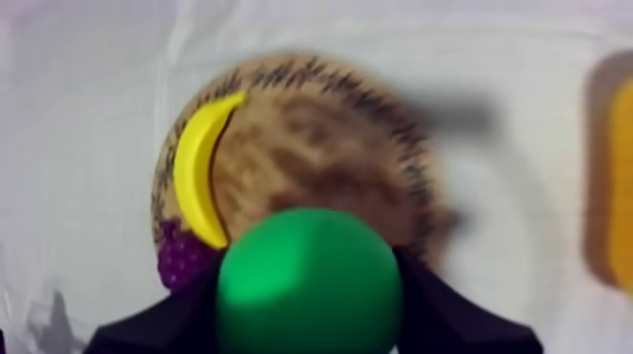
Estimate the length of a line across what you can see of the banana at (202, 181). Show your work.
Physical span ~ 12.7 cm
Edge pixels: (196, 235), (213, 102)
Span in the image = sqrt((213 - 196)**2 + (235 - 102)**2) = 134 px
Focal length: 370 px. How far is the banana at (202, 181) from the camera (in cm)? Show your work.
Distance from the camera = focal length * physical span / span in the image = 370 * 12.7 / 134 = 35.1 cm
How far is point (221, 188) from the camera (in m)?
0.357
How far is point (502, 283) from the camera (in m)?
0.280
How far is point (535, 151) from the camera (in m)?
0.274
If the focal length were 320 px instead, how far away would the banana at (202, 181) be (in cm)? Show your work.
Distance from the camera = focal length * physical span / span in the image = 320 * 12.7 / 134 = 30.3 cm
